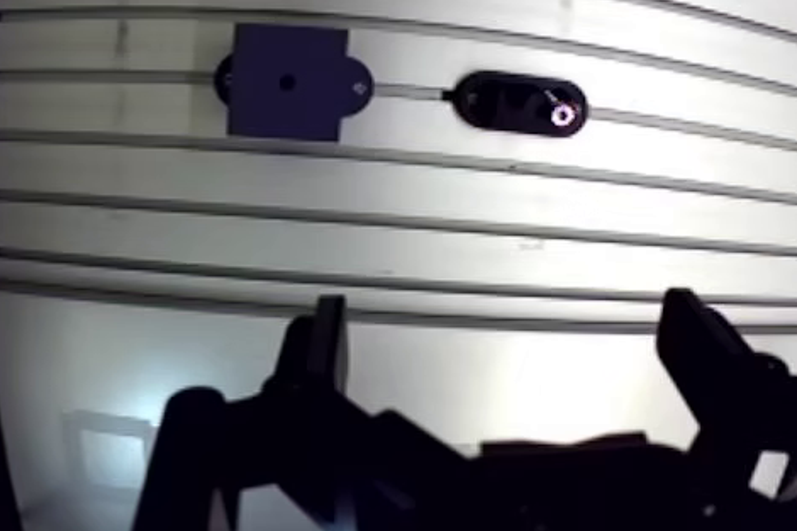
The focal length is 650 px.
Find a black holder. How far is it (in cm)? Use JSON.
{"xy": [499, 100], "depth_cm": 47.9}
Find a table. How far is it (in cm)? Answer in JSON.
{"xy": [406, 257], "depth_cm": 51.2}
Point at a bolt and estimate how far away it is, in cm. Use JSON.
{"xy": [565, 114], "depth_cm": 44.9}
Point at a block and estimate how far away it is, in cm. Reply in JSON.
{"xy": [326, 100], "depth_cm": 41.3}
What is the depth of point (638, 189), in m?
0.513
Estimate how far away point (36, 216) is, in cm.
48.2
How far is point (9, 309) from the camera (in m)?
0.483
